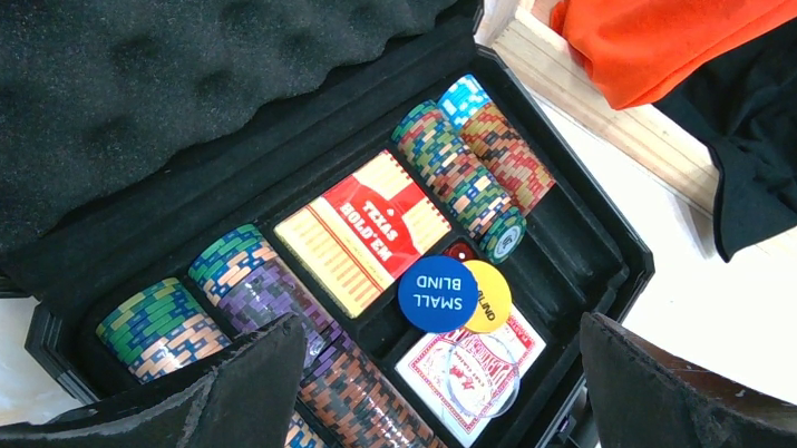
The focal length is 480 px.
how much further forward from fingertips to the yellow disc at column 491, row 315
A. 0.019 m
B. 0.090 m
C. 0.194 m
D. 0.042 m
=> B
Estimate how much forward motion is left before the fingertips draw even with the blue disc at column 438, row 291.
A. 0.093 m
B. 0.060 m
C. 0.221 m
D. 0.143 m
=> A
